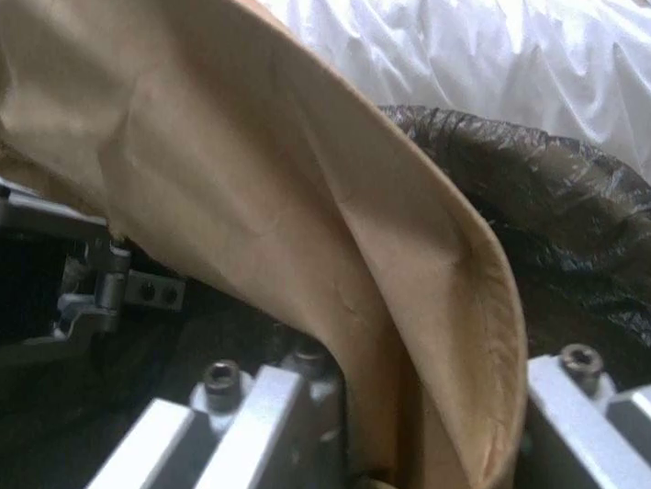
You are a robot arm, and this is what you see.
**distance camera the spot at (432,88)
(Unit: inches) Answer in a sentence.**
From the viewpoint of this photo, the spot at (432,88) is 18.7 in away.

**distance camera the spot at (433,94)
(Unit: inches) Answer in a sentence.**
From the viewpoint of this photo, the spot at (433,94) is 18.8 in away.

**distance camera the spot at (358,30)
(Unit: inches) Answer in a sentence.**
From the viewpoint of this photo, the spot at (358,30) is 16.9 in away.

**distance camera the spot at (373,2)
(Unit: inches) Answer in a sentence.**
From the viewpoint of this photo, the spot at (373,2) is 17.4 in away.

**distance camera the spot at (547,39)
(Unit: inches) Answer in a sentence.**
From the viewpoint of this photo, the spot at (547,39) is 20.7 in away.

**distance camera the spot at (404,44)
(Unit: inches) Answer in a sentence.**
From the viewpoint of this photo, the spot at (404,44) is 18.0 in away.

